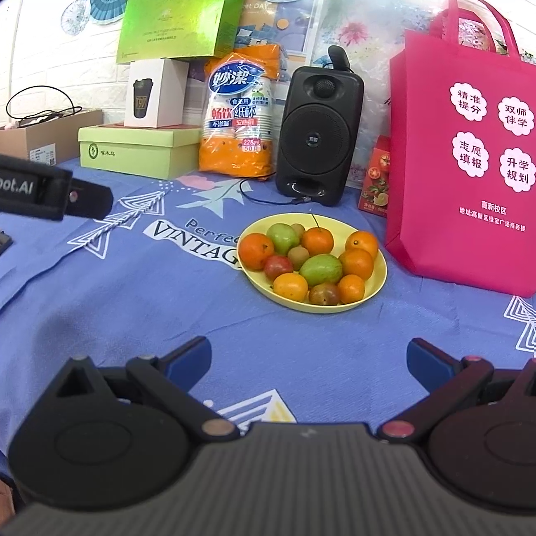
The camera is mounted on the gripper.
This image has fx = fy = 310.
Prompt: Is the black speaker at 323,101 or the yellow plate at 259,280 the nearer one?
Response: Looks like the yellow plate.

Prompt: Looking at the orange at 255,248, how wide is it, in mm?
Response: Best guess: 36 millimeters.

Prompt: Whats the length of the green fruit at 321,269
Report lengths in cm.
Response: Approximately 5 centimeters.

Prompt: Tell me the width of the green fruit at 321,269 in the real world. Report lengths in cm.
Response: My estimate is 3 centimeters.

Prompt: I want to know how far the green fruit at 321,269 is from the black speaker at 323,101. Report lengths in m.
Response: It's about 0.29 meters.

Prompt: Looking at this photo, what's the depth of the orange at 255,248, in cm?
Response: I'd estimate 34 centimeters.

